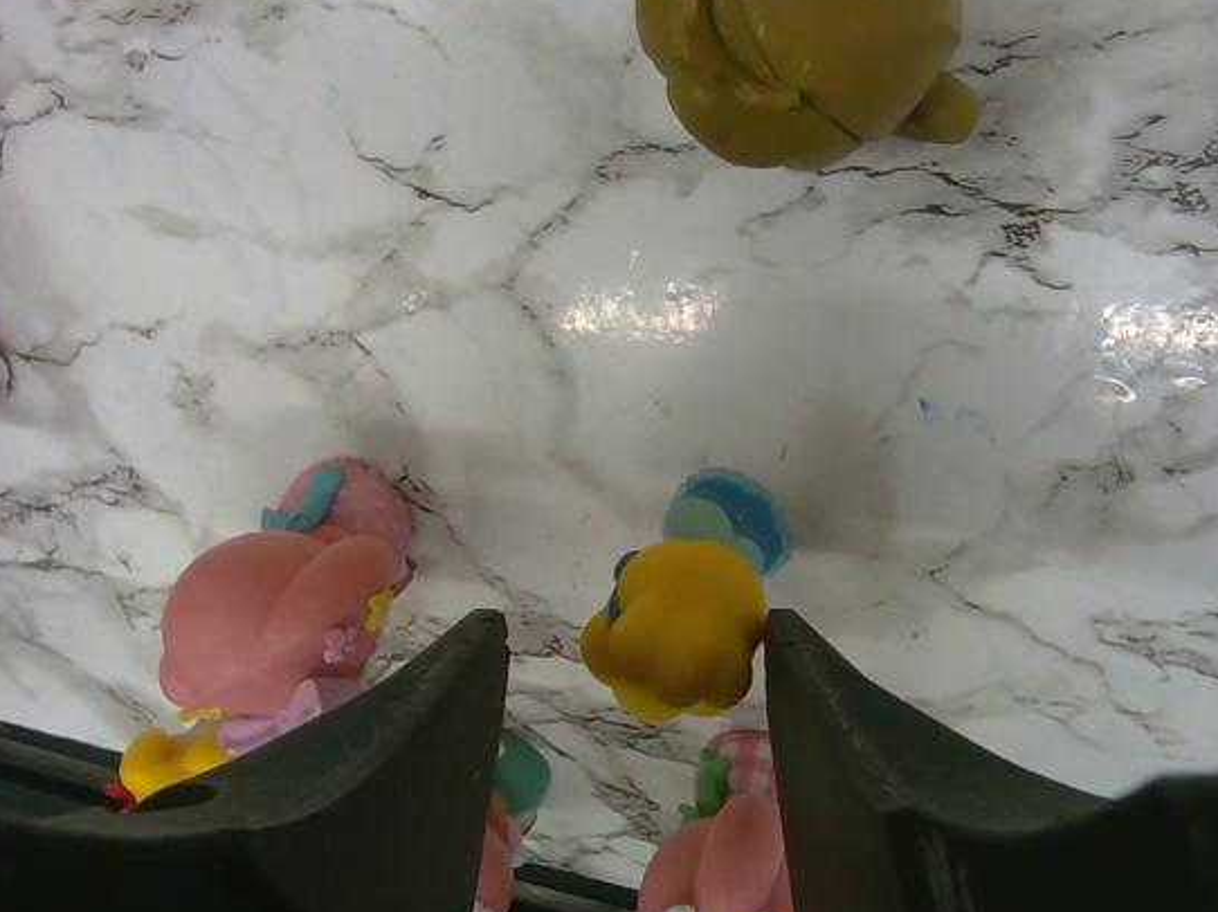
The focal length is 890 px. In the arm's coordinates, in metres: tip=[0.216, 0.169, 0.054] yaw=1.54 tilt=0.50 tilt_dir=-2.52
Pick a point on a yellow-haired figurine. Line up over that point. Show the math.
Yellow-haired figurine: at (675, 639)
Where the gripper would land: (632, 631)
Gap right in the image ≈ 0.010 m
Gap up in the image ≈ 0.006 m
Image right, in the arm's axes = (cos(yaw), sin(yaw)) = (cos(1.54), sin(1.54)) = (0.031, 1.000)
Image up, in the arm's axes = (-sin(yaw), cos(yaw)) = (-1.000, 0.031)
Move = gap right × image right + gap up × image up = 0.010 × (0.031, 1.000) + 0.006 × (-1.000, 0.031) = (-0.006, 0.010) m
Target = tip + move = (0.216, 0.169) + (-0.006, 0.010) = (0.210, 0.179) m
Length of the move = √((-0.006)² + 0.010²) = 0.012 m
Lined up to begin with (within 0.02 m)? 0.012 < 0.02, so yes
